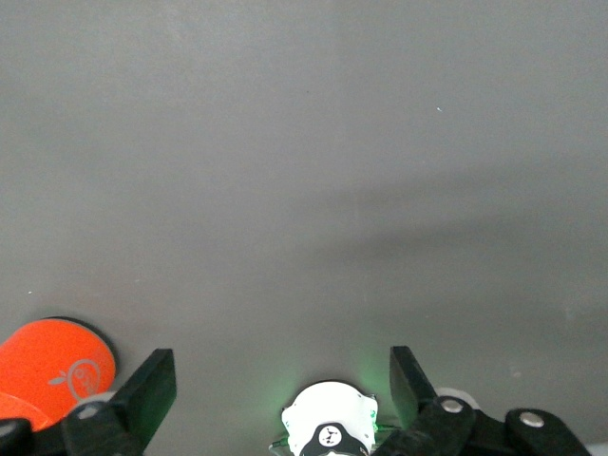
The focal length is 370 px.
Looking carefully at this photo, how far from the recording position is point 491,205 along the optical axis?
1.915 ft

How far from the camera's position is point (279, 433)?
29.37 inches

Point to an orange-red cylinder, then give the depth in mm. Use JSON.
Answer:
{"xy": [53, 366], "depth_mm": 527}

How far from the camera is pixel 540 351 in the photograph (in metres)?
0.69

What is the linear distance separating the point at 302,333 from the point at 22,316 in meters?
0.49

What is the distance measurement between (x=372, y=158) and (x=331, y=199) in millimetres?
88

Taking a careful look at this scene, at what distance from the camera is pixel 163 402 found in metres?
0.14

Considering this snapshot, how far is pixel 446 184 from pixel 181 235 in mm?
424

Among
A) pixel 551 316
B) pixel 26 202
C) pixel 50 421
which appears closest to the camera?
pixel 50 421

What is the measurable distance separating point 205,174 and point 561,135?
1.767 feet

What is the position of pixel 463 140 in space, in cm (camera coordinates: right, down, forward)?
(23.3, -13.7, 54.7)

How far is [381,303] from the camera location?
2.108ft

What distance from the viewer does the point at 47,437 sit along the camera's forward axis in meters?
0.11

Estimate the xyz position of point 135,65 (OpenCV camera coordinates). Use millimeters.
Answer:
(-235, -229, 501)

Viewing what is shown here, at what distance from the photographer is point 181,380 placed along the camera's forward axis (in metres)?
0.69

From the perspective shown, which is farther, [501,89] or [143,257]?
[143,257]

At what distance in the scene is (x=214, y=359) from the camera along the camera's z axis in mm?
677

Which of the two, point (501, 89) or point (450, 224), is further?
point (450, 224)
